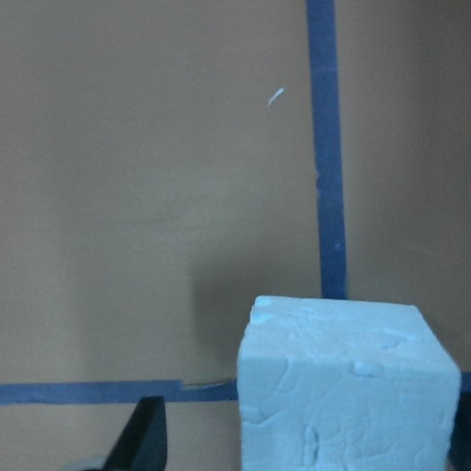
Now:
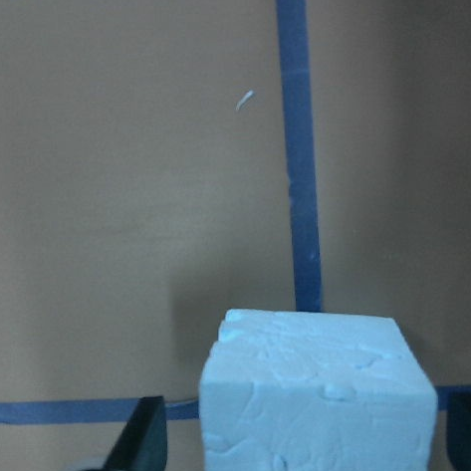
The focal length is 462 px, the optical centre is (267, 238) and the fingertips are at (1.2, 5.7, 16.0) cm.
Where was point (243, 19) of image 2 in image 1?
[275, 19]
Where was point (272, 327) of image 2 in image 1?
[300, 311]
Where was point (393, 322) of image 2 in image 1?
[416, 309]
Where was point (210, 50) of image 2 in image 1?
[243, 49]
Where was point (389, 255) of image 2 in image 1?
[412, 246]
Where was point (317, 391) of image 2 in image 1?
[347, 367]
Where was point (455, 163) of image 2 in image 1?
out of view
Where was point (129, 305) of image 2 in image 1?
[163, 291]
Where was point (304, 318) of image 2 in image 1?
[330, 304]
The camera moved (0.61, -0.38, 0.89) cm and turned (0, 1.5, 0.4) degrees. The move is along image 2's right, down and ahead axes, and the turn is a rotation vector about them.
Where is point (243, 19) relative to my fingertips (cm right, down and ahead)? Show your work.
Match in image 1: (275, 19)
Lens distortion: small
Without the rotation = (275, 19) rotated by (0, -1.5, -0.4) degrees = (261, 19)
Disparity in x = 261 − 243 = 18 px
Pixels from centre = 261 − 267 = -6 px
Depth = (focal length × move right − pixels from centre × move ahead) ÷ disparity = (462 × 0.61 − (-6) × 0.89) ÷ 18 = (281.82 − (-5.34)) ÷ 18 = 287.16 ÷ 18 = 16.0 cm
Right of the camera = (x − centre x) × depth ÷ focal length = (243 − 267) × 16.0 ÷ 462 = -0.8 cm
Down from the camera = (y − centre y) × depth ÷ focal length = (19 − 238) × 16.0 ÷ 462 = -7.6 cm
Offset = (right, down, depth) − fingertips = (-0.8, -7.6, 16.0) − (1.2, 5.7, 16.0) = (-2.0, -13.3, 0.0) cm
Would the fingertips close on that exact spot? no
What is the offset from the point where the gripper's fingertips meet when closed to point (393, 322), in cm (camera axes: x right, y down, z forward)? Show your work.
Match in image 1: (416, 309)
Lens distortion: small
Without the rotation = (416, 309) rotated by (0, -1.5, -0.4) degrees = (403, 307)
Disparity in y = 307 − 322 = -15 px
Pixels from centre = 307 − 238 = 69 px
Depth = (focal length × move down − pixels from centre × move ahead) ÷ disparity = (462 × (-0.38) − 69 × 0.89) ÷ (-15) = (-175.56 − 61.41) ÷ (-15) = -236.97 ÷ (-15) = 15.8 cm
Right of the camera = (x − centre x) × depth ÷ focal length = (393 − 267) × 15.8 ÷ 462 = 4.3 cm
Down from the camera = (y − centre y) × depth ÷ focal length = (322 − 238) × 15.8 ÷ 462 = 2.9 cm
Offset = (right, down, depth) − fingertips = (4.3, 2.9, 15.8) − (1.2, 5.7, 16.0) = (3.1, -2.8, -0.2) cm
Would the fingertips close on that exact spot? no
